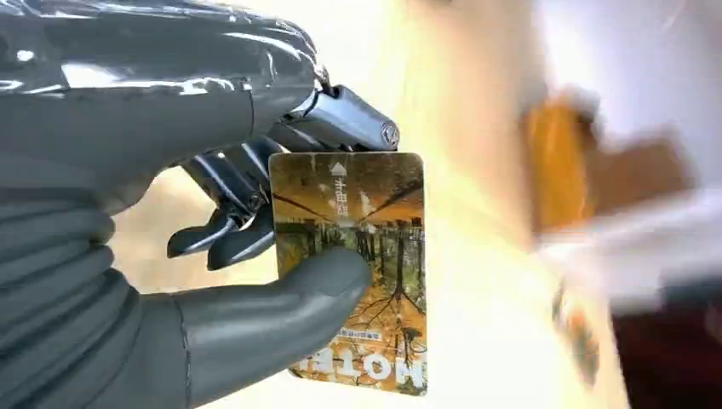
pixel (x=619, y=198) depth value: 379mm
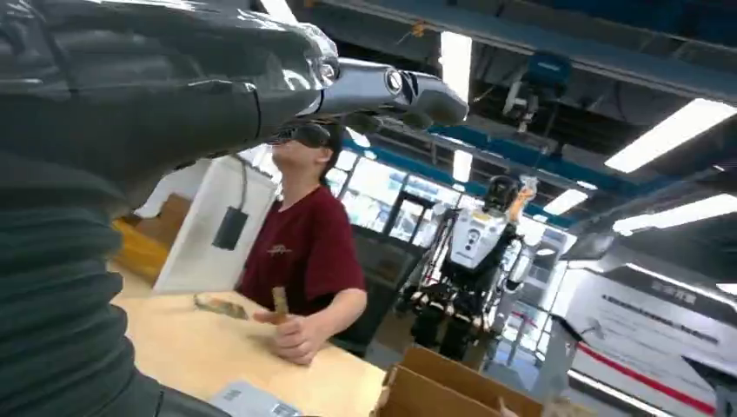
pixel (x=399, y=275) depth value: 1090mm
